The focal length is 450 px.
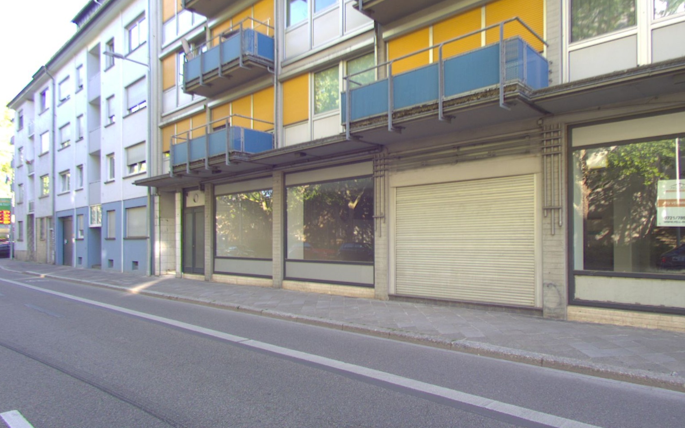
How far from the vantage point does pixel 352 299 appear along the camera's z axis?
1086cm

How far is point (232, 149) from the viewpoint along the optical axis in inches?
494

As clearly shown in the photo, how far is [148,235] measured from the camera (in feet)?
62.1

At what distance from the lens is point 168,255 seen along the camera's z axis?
1902cm

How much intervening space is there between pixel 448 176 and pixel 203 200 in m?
10.3

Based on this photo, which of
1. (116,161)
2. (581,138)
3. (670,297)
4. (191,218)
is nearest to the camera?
(670,297)

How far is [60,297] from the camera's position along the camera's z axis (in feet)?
45.3

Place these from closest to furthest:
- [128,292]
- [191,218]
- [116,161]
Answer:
[128,292] → [191,218] → [116,161]

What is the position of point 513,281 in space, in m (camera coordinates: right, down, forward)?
(3.26, 1.25, 8.31)

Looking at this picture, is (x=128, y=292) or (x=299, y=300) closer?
(x=299, y=300)

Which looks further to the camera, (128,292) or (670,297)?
(128,292)

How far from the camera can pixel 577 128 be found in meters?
7.61

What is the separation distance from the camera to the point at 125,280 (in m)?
18.4

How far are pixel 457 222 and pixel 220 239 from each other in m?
9.74

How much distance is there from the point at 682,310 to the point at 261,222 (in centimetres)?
1388

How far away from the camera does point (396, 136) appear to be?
9536 mm

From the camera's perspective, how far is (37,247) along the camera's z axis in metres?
33.3

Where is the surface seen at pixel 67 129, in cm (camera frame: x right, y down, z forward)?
(-1683, -501, 2869)

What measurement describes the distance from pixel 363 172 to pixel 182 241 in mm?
9431

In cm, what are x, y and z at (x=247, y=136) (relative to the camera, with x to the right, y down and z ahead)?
(-267, -211, 1284)

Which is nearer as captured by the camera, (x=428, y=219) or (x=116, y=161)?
(x=428, y=219)

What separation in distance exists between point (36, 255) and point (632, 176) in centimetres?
3697

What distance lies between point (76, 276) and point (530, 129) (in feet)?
70.3
